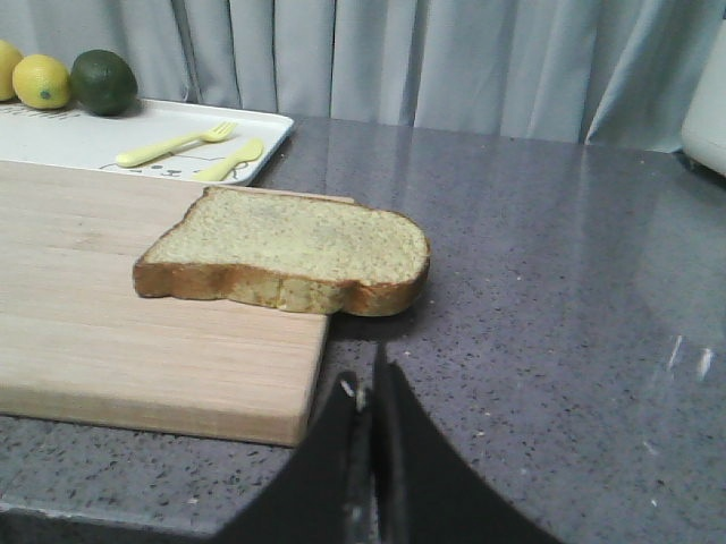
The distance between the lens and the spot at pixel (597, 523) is 20 cm.
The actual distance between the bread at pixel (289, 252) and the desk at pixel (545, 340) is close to 14 cm.
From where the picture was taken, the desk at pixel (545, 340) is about 30 cm away.
